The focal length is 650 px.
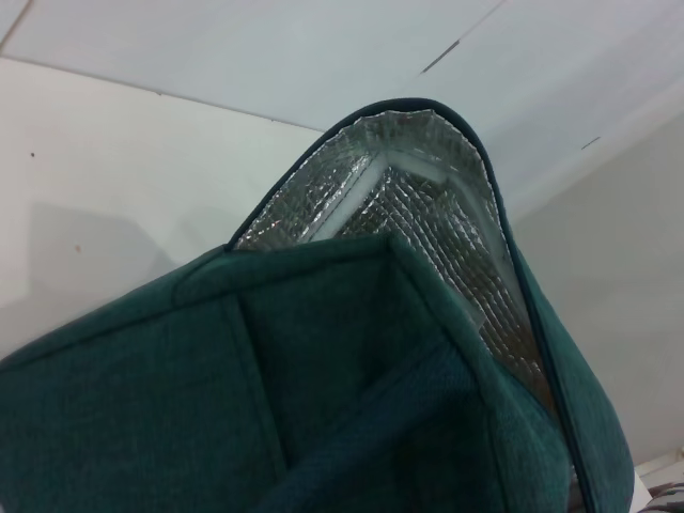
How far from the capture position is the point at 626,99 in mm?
1027

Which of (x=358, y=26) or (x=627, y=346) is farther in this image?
(x=627, y=346)

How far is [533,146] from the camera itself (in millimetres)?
1017

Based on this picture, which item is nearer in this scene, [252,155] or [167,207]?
[167,207]

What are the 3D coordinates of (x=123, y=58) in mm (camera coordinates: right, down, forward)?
(-134, -128, 417)

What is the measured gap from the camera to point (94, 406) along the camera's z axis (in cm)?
25.5

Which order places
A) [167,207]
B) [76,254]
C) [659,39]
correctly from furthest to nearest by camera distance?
[659,39] → [167,207] → [76,254]

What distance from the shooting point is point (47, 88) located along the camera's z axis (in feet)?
1.27

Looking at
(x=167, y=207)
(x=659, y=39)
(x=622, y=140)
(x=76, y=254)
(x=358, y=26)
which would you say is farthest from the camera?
(x=622, y=140)

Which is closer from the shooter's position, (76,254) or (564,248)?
(76,254)

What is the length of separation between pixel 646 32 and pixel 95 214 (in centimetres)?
71.7

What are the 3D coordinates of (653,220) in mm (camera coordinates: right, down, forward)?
(666, -81, 1374)

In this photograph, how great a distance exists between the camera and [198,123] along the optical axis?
19.24 inches

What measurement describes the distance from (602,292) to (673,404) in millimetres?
290

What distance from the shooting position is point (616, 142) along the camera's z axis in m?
1.27

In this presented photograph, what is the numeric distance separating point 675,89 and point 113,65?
1.01 metres

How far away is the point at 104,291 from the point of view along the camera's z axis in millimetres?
336

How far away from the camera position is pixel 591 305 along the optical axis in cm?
145.3

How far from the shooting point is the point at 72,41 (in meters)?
0.39

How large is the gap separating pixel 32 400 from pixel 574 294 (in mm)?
1370

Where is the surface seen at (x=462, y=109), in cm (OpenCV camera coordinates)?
(14.5, -17.2, 74.7)

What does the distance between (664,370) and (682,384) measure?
0.153ft

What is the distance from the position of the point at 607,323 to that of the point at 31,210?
1.36 m
